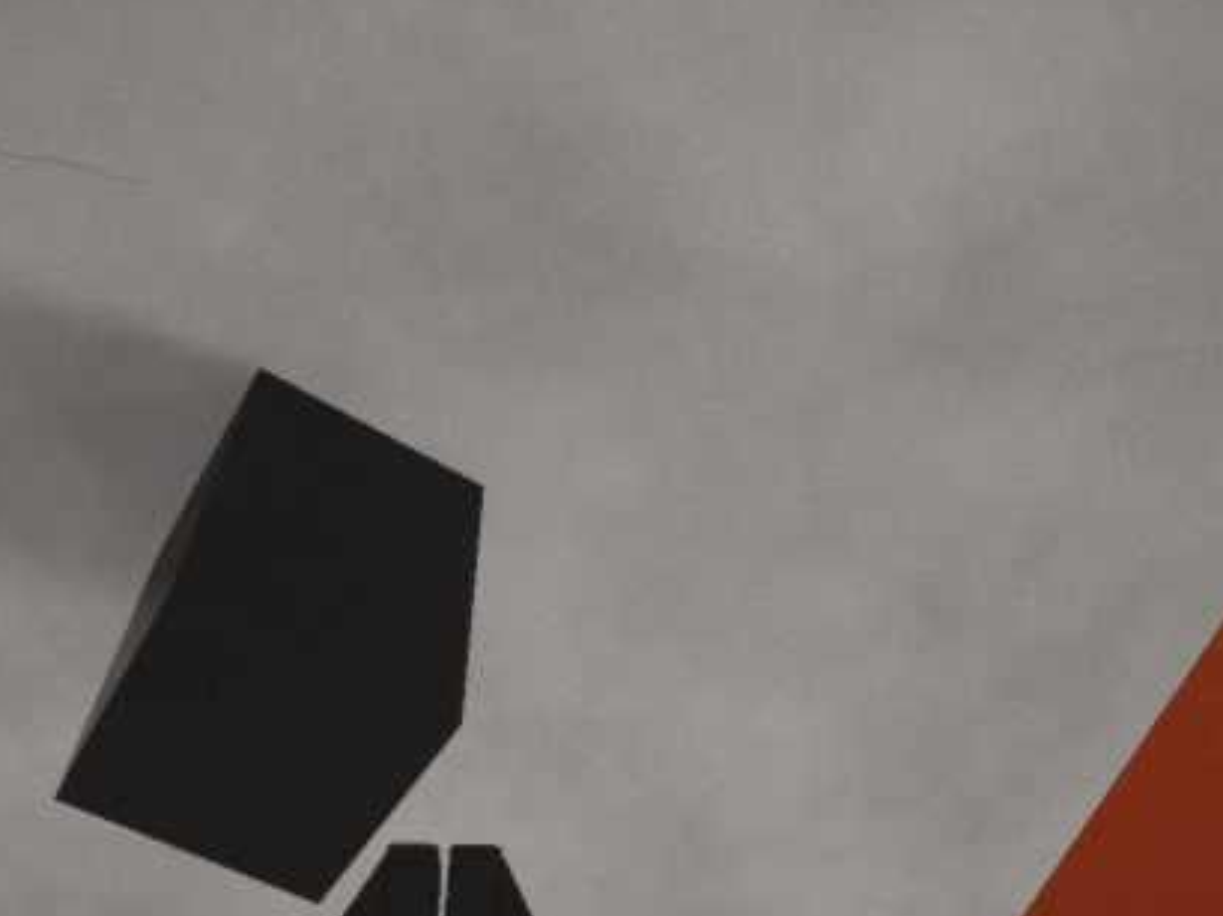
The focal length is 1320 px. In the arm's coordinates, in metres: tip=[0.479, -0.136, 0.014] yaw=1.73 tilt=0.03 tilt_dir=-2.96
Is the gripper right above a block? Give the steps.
Block: at (287, 648)
Where the gripper would land: (480, 502)
Offset right in the image: about -0.020 m
Offset up in the image: about 0.014 m, ignoring height (the point only appears below the landing spot because of the viewpoint)
Image right, in the arm's axes = (cos(yaw), sin(yaw)) = (cos(1.73), sin(1.73)) = (-0.159, 0.987)
Image up, in the arm's axes = (-sin(yaw), cos(yaw)) = (-0.987, -0.159)
Move = offset right * image right + offset up * image up = -0.020 * (-0.159, 0.987) + 0.014 * (-0.987, -0.159) = (-0.011, -0.022) m
Goal = tip + move = (0.479, -0.136) + (-0.011, -0.022) = (0.468, -0.158) m
Distance to move = sqrt((-0.011)^2 + (-0.022)^2) = 0.025 m
Lined up (within 0.02 m)? 0.025 >= 0.02, so no
